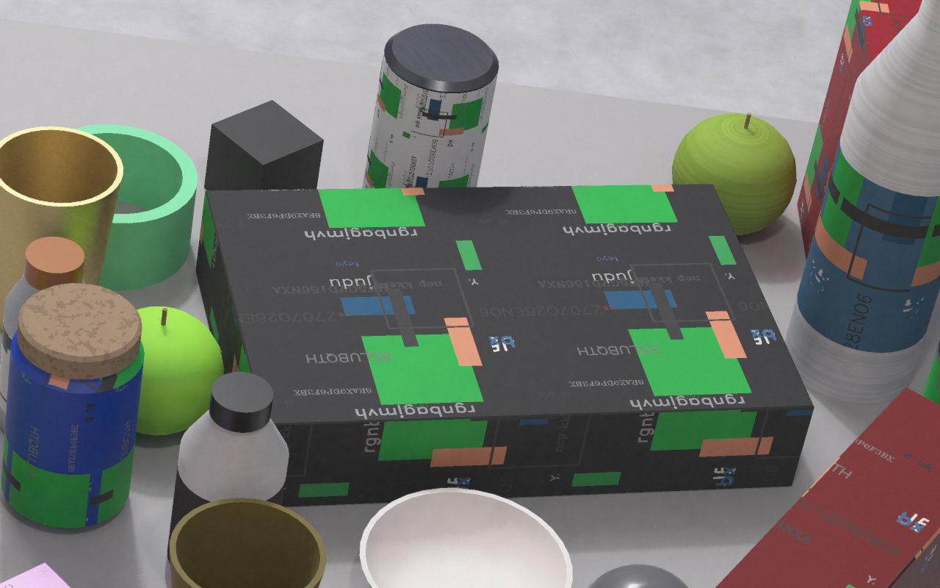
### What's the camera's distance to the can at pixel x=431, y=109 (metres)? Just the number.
1.72

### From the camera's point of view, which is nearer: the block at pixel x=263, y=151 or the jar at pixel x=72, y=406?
jar

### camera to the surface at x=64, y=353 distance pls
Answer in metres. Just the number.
1.50

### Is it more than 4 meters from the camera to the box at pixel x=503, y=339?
no

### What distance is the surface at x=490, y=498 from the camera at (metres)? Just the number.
1.59

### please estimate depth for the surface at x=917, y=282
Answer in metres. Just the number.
1.69

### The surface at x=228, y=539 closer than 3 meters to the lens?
yes

